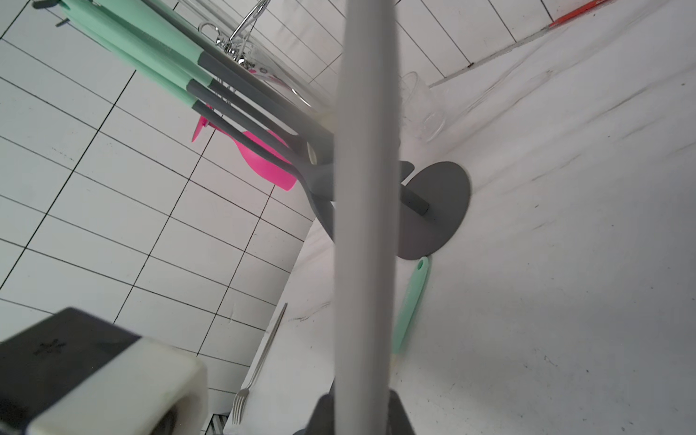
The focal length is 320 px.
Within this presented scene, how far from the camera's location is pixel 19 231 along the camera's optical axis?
550mm

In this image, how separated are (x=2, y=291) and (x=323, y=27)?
699 mm

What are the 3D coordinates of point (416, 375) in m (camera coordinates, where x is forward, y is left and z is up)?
(0.326, -0.073, -0.156)

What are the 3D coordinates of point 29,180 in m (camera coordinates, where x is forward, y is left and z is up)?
(0.559, 0.547, 0.059)

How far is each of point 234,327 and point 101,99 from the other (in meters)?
0.50

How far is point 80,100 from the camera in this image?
1.959 ft

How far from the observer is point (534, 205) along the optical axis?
1.005 feet

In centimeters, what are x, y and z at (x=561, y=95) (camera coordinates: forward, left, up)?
(34.1, -23.2, 12.3)

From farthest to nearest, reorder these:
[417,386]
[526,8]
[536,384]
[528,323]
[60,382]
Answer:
[526,8], [417,386], [528,323], [536,384], [60,382]

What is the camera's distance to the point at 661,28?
0.28 meters

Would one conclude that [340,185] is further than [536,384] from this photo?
No

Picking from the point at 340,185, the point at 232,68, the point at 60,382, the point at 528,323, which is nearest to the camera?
the point at 340,185

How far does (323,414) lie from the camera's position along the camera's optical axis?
0.261 ft

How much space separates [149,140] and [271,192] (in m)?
0.26

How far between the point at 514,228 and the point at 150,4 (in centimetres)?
37.1

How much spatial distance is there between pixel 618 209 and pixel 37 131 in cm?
82.9

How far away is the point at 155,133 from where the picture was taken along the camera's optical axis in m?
0.66

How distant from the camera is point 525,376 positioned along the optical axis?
0.24 metres

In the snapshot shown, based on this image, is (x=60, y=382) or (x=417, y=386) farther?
(x=417, y=386)

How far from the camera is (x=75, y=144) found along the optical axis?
59.2cm

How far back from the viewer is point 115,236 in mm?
619

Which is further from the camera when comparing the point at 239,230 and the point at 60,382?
the point at 239,230

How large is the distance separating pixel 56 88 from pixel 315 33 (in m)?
0.47
